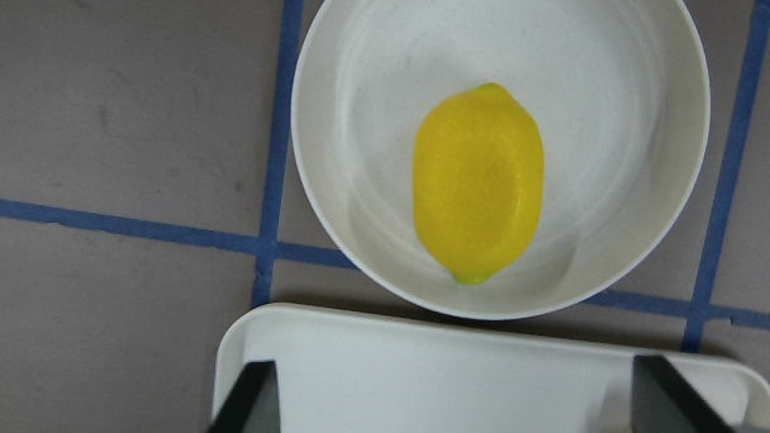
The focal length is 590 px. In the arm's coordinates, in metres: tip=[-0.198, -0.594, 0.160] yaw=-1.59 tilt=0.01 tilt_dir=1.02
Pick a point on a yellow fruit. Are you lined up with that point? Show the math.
Yellow fruit: pixel (479, 147)
Going straight down, the gripper lands at: (437, 263)
Gap right in the image ≈ 0.018 m
Gap up in the image ≈ 0.053 m
Image right, in the arm's axes = (cos(yaw), sin(yaw)) = (cos(-1.59), sin(-1.59)) = (-0.019, -1.000)
Image up, in the arm's axes = (-sin(yaw), cos(yaw)) = (1.000, -0.019)
Move = gap right × image right + gap up × image up = 0.018 × (-0.019, -1.000) + 0.053 × (1.000, -0.019) = (0.053, -0.019) m
Target = tip + move = (-0.198, -0.594) + (0.053, -0.019) = (-0.145, -0.613) m
Distance to move = √(0.053² + (-0.019)²) = 0.056 m
Lined up (within 0.02 m)? 0.056 ≥ 0.02, so no
